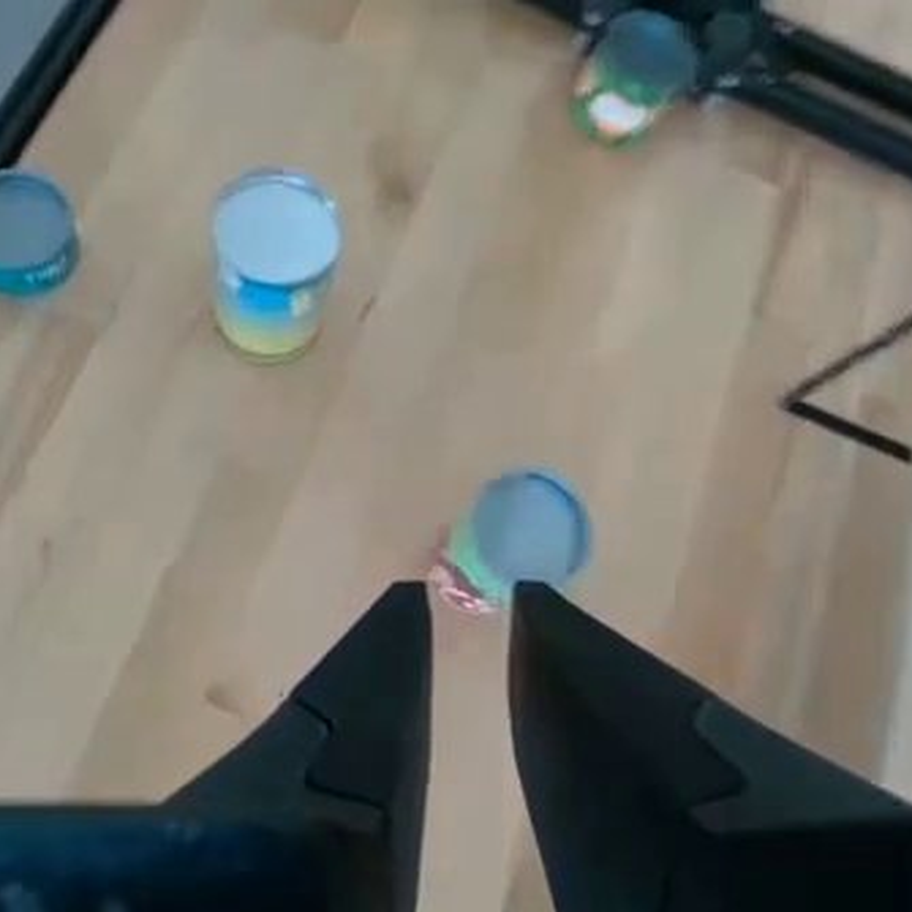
Prompt: If a grasp were aimed at the exact centre of this view, on which side of the gripper would the cylindrical silver-topped can at column 276, row 219 be, left or right?
Response: Left.

Prompt: Reading the objects left to right like words in a sentence, does the cylindrical silver-topped can at column 276, row 219 come before or after the green-labelled can at column 638, row 66?
Response: Before.

Prompt: Cropping slivers off the image's upper edge, which object is lost sooner, the green-labelled can at column 638, row 66 or the cylindrical silver-topped can at column 276, row 219?
Response: The green-labelled can.

